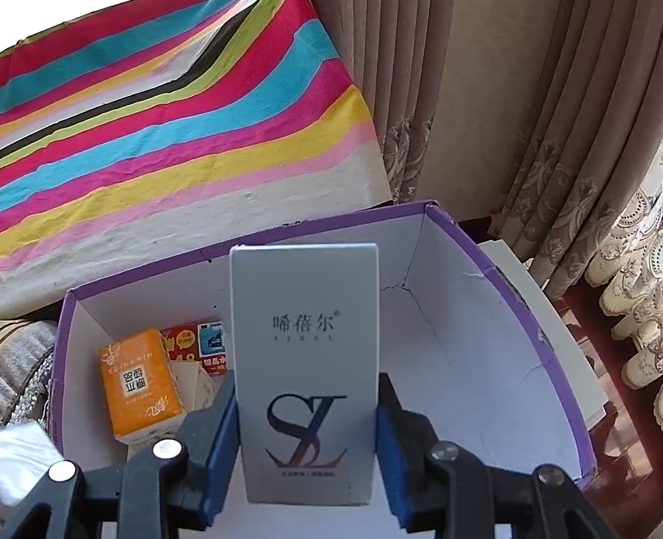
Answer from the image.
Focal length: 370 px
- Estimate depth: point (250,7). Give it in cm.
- Maybe 39.9 centimetres.
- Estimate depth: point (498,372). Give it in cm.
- Maybe 25.5 centimetres.
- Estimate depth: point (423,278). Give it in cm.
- Maybe 33.3 centimetres.
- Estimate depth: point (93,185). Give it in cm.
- Maybe 30.7 centimetres.
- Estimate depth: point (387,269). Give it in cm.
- Maybe 33.8 centimetres.
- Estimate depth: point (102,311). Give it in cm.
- Maybe 24.3 centimetres.
